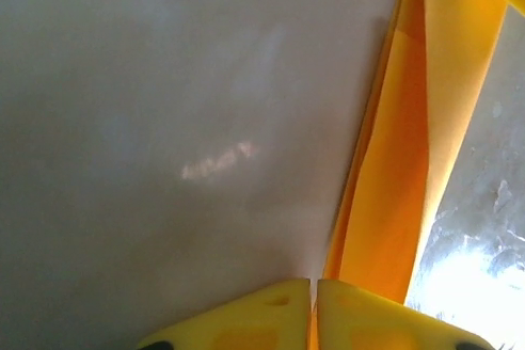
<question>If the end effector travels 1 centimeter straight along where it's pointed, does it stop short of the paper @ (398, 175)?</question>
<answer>yes</answer>
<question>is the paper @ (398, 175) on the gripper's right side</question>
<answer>yes</answer>
